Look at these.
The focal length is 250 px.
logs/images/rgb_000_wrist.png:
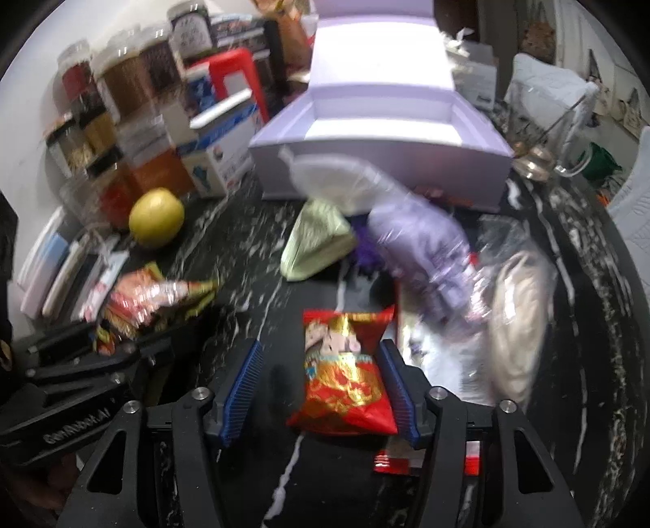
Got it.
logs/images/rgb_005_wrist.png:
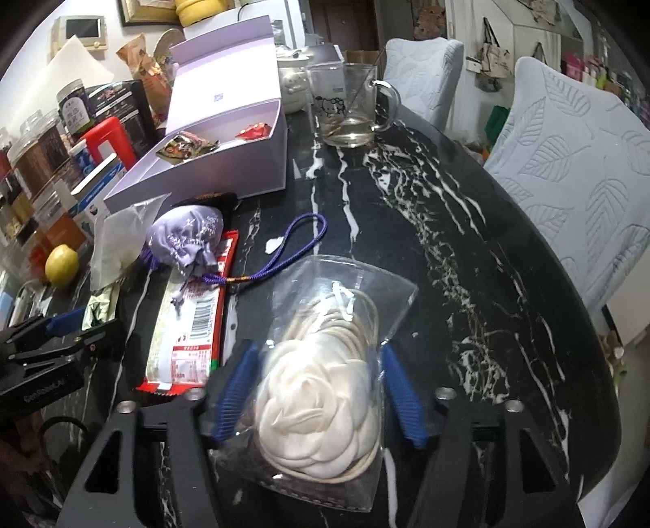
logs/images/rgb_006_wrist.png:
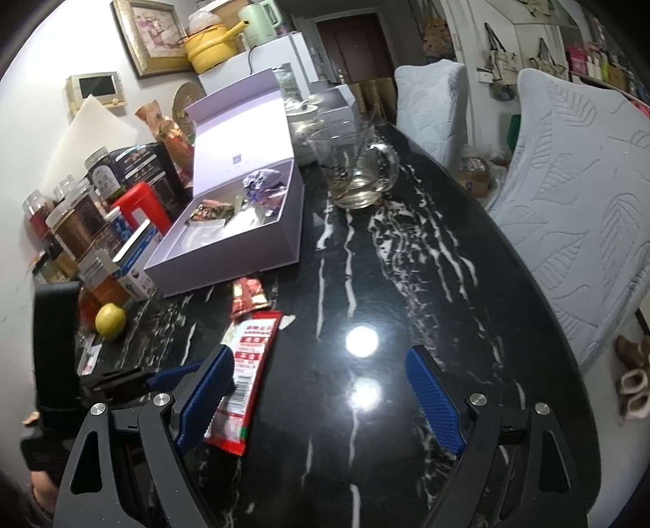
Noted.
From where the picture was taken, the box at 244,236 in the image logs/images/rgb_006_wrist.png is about 0.264 metres away.
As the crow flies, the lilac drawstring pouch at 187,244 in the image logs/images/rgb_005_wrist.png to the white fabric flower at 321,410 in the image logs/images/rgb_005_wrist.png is 0.135 metres.
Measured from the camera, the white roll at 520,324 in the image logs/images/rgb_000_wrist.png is 0.085 metres away.
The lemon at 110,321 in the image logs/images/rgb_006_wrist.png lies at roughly 0.275 metres from the camera.
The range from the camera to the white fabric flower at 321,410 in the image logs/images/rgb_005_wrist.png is 0.081 metres.
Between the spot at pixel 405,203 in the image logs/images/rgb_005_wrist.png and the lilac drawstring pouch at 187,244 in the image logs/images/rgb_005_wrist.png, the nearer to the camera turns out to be the lilac drawstring pouch at 187,244 in the image logs/images/rgb_005_wrist.png.
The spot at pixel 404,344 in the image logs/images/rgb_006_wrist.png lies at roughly 0.181 metres from the camera.
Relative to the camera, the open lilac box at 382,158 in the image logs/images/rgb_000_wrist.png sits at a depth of 0.172 metres.
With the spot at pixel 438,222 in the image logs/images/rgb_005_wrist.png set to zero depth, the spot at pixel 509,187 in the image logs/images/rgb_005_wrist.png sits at 0.193 metres.
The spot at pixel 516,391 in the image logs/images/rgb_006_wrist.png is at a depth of 0.121 metres.
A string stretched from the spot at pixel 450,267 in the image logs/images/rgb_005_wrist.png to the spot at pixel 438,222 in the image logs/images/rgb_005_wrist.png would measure 0.049 metres.
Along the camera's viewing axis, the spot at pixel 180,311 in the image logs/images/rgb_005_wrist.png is 0.148 metres out.
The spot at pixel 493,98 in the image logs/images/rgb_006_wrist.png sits 1.188 metres from the camera.
